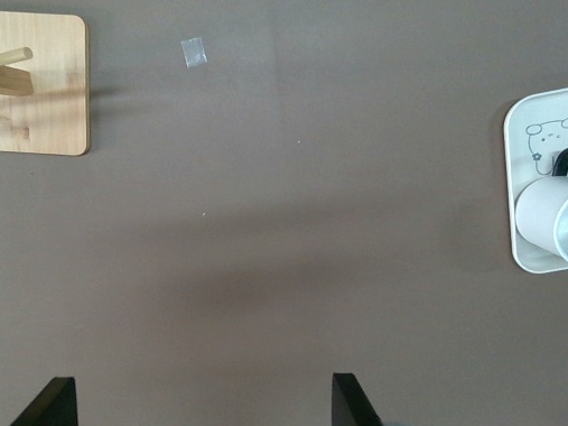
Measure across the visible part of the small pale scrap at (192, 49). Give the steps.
Real size ≈ 3.1 cm
Edge pixels: (190, 38), (197, 65)
Size in pixels = √((197 - 190)² + (65 - 38)²) = 28 px
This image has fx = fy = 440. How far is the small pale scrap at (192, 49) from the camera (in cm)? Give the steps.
Distance = focal length × real size / size in pixels = 440 × 3.1 / 28 = 48.7 cm
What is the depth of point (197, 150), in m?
0.528
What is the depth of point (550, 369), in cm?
57.1
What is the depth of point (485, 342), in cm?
56.6
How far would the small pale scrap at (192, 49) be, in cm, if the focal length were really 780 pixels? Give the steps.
Distance = focal length × real size / size in pixels = 780 × 3.1 / 28 = 86.4 cm
